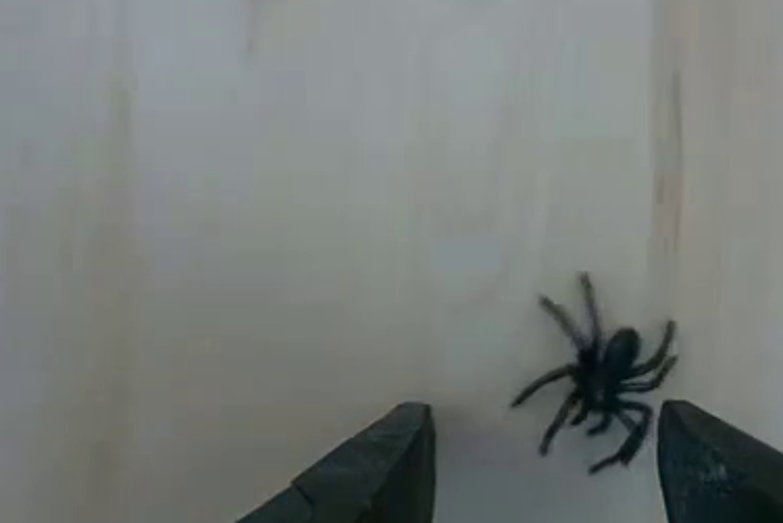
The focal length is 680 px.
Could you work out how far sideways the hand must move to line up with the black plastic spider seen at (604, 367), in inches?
Right 0.5 in.
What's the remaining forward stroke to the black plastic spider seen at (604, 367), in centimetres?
~2.4 cm.
